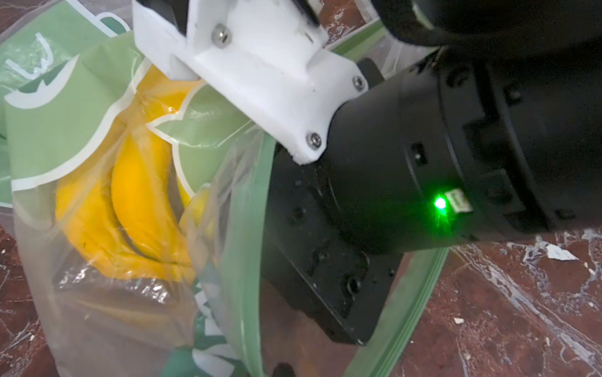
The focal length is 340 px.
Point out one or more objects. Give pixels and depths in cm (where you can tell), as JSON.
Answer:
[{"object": "marble table", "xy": [571, 361], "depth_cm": 18.8}, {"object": "zip-top bag", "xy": [83, 324]}, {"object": "banana", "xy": [136, 204], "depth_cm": 18.1}]

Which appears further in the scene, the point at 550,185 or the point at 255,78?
the point at 255,78

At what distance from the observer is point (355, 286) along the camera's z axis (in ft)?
0.40

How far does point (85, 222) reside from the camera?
0.597ft

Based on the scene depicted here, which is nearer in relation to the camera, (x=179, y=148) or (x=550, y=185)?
(x=550, y=185)

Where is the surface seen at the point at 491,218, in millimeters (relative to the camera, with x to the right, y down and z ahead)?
(49, 7, 92)

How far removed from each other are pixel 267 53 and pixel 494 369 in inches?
7.29

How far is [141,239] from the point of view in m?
0.18

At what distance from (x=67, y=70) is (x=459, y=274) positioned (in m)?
0.25

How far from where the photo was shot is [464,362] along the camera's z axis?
18.5 cm

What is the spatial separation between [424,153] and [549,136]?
2.7cm

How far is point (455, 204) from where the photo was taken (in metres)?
0.09

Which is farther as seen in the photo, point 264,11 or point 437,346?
point 437,346

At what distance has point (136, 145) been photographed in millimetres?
180

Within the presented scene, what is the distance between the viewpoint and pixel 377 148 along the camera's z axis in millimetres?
104

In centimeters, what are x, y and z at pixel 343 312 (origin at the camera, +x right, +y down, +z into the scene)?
(1.4, 3.9, 11.4)

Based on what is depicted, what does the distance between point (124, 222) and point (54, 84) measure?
0.08 metres

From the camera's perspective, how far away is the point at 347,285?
4.66 inches
